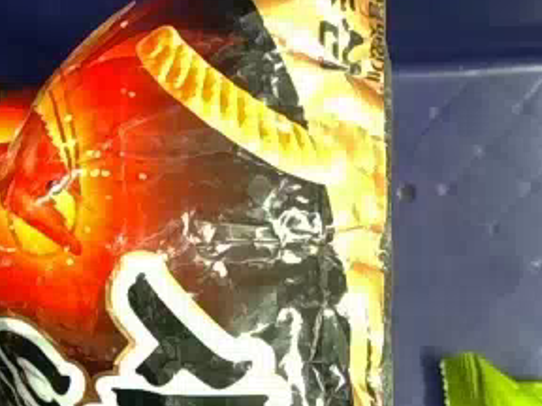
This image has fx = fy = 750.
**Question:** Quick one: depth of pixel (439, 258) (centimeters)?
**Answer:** 25.5

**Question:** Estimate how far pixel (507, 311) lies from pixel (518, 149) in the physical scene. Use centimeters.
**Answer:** 5.7

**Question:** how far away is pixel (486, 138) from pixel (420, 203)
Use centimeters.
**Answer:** 3.3

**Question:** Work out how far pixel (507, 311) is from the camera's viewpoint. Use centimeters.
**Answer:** 24.9

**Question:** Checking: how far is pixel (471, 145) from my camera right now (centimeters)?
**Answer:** 26.5

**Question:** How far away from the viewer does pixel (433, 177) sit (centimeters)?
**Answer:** 26.2

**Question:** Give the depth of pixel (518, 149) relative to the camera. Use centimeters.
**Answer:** 26.4

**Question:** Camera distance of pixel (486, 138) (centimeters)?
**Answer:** 26.6

